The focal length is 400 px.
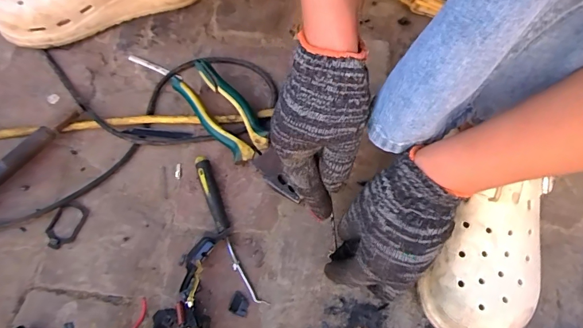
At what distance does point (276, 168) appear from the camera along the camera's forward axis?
42.2 cm

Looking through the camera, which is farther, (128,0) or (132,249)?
(128,0)

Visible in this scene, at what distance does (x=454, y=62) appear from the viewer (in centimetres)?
21.5

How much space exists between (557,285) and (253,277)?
0.30m

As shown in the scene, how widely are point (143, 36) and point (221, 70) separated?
0.11m

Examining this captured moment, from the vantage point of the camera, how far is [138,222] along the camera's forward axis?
1.353ft

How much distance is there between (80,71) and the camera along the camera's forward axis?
0.48m

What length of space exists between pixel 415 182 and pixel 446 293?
0.399 feet

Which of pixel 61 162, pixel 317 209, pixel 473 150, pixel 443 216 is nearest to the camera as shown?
pixel 473 150

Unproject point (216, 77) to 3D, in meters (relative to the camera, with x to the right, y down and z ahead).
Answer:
(-0.084, -0.097, 0.444)

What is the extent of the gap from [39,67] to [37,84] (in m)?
0.02

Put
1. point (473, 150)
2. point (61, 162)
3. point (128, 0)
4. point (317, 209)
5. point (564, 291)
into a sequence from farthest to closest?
point (128, 0) → point (61, 162) → point (564, 291) → point (317, 209) → point (473, 150)

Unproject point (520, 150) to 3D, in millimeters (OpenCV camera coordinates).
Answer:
(138, -8, 240)

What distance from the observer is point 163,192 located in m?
0.43

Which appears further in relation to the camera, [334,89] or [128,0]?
[128,0]

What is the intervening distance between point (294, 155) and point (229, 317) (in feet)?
0.58

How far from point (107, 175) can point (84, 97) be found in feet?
0.34

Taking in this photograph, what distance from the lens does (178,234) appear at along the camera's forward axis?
0.41 meters

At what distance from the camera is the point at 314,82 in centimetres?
28.0

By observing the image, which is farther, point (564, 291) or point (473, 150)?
point (564, 291)

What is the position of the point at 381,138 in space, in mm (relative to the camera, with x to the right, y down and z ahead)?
(68, -19, 300)

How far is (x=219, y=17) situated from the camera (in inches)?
20.19

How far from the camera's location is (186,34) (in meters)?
0.50
